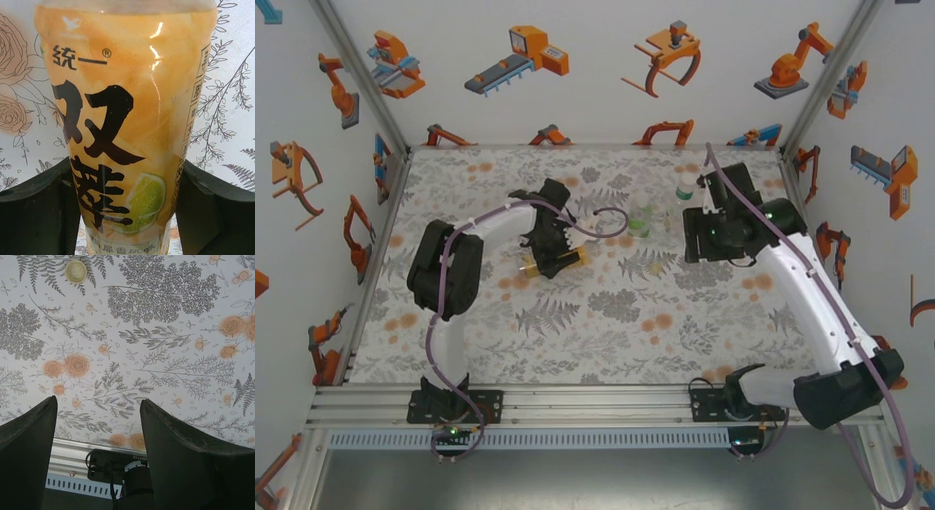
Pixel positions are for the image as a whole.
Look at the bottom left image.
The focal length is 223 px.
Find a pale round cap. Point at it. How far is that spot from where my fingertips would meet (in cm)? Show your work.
Where the fingertips would meet: at (98, 402), depth ≈ 14.9 cm
Pale round cap: at (75, 270), depth ≈ 31.2 cm
Ahead = object depth − fingertip depth = 31.2 − 14.9 = 16.3 cm
Right of the fingertips ≈ -3.4 cm
Down from the fingertips ≈ -16.5 cm
Straight-line distance = √(ahead² + right² + down²) = √(16.3² + (-3.4)² + (-16.5)²) = 23.4 cm
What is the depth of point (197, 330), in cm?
32.9
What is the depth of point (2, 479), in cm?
6.7
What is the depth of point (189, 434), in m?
0.085
